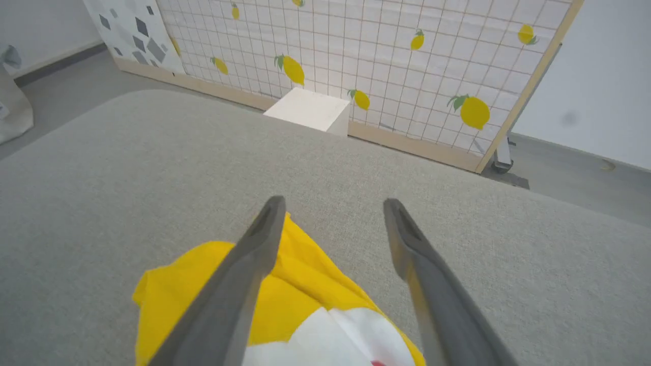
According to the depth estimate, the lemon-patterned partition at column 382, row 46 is 697 millimetres from the camera.
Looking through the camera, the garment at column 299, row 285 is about 173 millimetres away.
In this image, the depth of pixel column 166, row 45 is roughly 1058 millimetres.
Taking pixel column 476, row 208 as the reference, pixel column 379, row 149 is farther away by 80 millimetres.
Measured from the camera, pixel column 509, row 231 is 249 millimetres away.
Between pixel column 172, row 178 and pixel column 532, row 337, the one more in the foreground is pixel column 532, row 337.
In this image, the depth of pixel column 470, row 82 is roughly 654 millimetres.
